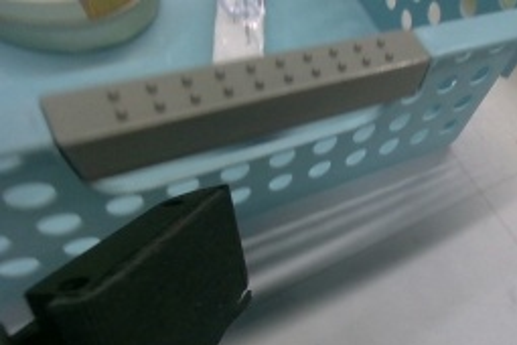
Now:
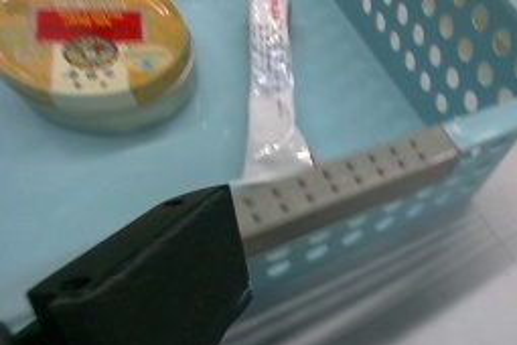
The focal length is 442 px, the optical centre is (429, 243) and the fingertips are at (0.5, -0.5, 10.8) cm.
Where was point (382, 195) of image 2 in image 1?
[345, 99]
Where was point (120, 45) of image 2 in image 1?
out of view
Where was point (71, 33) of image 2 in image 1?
out of view
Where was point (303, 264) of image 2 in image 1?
[265, 193]
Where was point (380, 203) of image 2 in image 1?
[346, 115]
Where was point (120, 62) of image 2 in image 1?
out of view
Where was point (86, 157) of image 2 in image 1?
[35, 74]
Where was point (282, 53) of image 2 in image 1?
out of view
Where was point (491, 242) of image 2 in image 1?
[470, 190]
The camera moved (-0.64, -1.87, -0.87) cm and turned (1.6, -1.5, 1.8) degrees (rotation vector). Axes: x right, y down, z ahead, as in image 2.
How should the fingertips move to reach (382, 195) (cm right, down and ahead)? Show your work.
Match in image 1: (345, 99)
Lens distortion: small
With the camera's turn undone = (345, 99) rotated by (-1.6, 1.5, -1.8) degrees = (353, 116)
Shift in y = 116 - 195 = -79 px
Pixels from centre = 116 - 243 = -127 px
Depth = (focal length * move down - pixels from centre * move ahead) / shift = (442 * (-1.87) - (-127) * (-0.87)) / (-79) = (-826.54 - 110.49) / (-79) = -937.03 / (-79) = 11.9 cm
Right of the camera = (x - centre x) * depth / focal length = (382 - 429) * 11.9 / 442 = -1.3 cm
Down from the camera = (y - centre y) * depth / focal length = (195 - 243) * 11.9 / 442 = -1.3 cm
Offset = (right, down, depth) - fingertips = (-1.3, -1.3, 11.9) - (0.5, -0.5, 10.8) = (-1.8, -0.8, 1.1) cm
If I closed now, would that point be between the fingertips? maybe
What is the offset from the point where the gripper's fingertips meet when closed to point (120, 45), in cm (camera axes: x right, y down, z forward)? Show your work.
Match in image 1: out of view, so can't triangulate
Depth: about 17.6 cm
Right of the camera: about -12.5 cm
Down from the camera: about -8.0 cm
Offset = (right, down, depth) - fingertips = (-12.5, -8.0, 17.6) - (0.5, -0.5, 10.8) = (-13.0, -7.5, 6.8) cm
If I closed now, would that point be between the fingertips? no
